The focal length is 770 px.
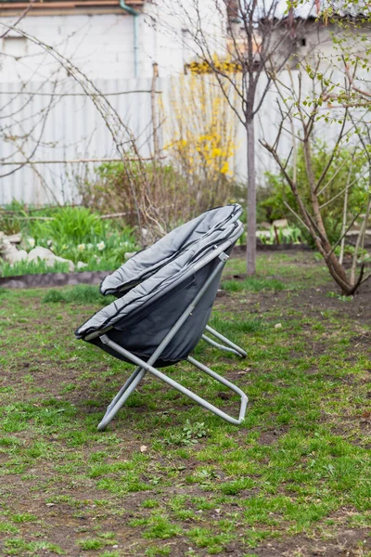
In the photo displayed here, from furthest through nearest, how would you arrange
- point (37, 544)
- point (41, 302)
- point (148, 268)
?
point (41, 302) > point (148, 268) > point (37, 544)

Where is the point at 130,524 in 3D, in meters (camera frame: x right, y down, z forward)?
(-0.20, 0.90, 2.83)

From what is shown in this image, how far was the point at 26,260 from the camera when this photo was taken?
844 centimetres

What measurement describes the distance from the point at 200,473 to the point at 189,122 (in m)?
8.04

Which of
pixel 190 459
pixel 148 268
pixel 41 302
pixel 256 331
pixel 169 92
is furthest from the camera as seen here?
pixel 169 92

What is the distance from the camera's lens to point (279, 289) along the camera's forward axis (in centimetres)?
717

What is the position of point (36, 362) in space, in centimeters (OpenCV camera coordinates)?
(-99, 56, 516)

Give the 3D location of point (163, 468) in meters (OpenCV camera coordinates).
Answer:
(-0.09, 0.82, 3.37)

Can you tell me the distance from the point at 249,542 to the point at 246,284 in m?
4.77

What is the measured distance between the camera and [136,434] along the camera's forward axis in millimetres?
3801

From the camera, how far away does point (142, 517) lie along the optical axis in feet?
9.48

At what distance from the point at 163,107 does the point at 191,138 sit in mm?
908

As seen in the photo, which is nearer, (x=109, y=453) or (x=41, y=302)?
(x=109, y=453)

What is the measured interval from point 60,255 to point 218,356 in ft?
14.0

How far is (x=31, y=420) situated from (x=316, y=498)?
1.70 metres

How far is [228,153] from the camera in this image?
10.3 metres

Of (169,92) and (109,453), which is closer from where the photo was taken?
(109,453)

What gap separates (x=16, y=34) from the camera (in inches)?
669

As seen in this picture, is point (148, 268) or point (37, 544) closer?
point (37, 544)

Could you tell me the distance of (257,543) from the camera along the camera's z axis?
8.72 ft

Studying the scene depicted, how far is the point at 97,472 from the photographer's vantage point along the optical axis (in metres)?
3.32

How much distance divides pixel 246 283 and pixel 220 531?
15.5 ft

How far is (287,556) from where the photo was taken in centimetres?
256
